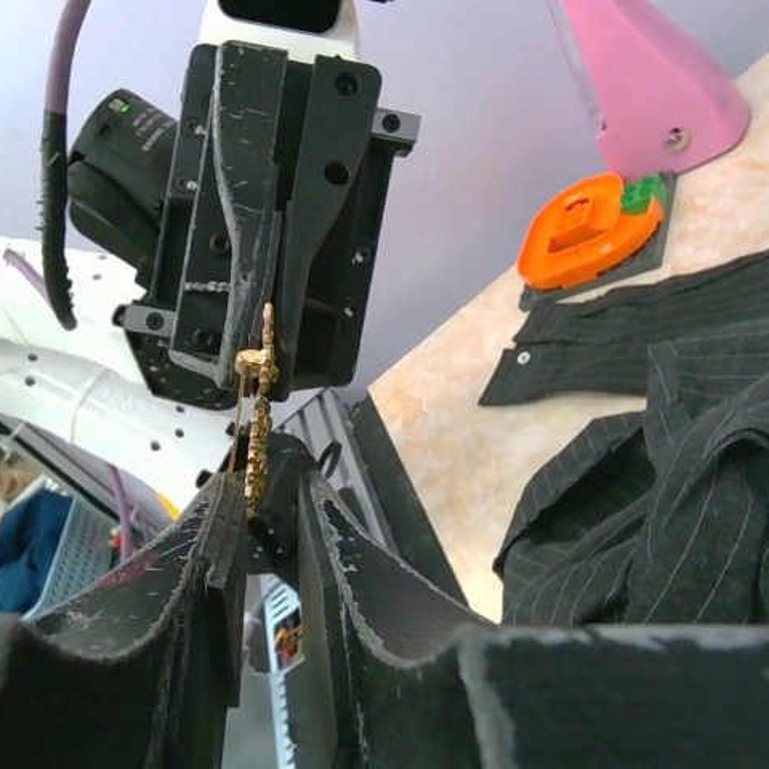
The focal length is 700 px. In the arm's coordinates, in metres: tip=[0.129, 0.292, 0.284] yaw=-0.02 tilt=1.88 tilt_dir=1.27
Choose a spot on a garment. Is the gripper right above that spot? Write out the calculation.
Garment: at (755, 503)
Spot straight below the gripper: (268, 484)
Error right in the picture ≈ 0.089 m
Error up in the picture ≈ 0.056 m (measured in the arm's xy plane; from this camera angle, the point appears below the landing spot)
Picture right, in the arm's axes = (cos(yaw), sin(yaw)) = (cos(-0.02), sin(-0.02)) = (1.000, -0.020)
Picture up, in the arm's axes = (-sin(yaw), cos(yaw)) = (0.020, 1.000)
Move = error right × picture right + error up × picture up = 0.089 × (1.000, -0.020) + 0.056 × (0.020, 1.000) = (0.090, 0.054) m
Target = tip + move = (0.129, 0.292) + (0.090, 0.054) = (0.219, 0.346) m
Length of the move = √(0.090² + 0.054²) = 0.105 m
Lined up (within 0.02 m)? 0.105 ≥ 0.02, so no
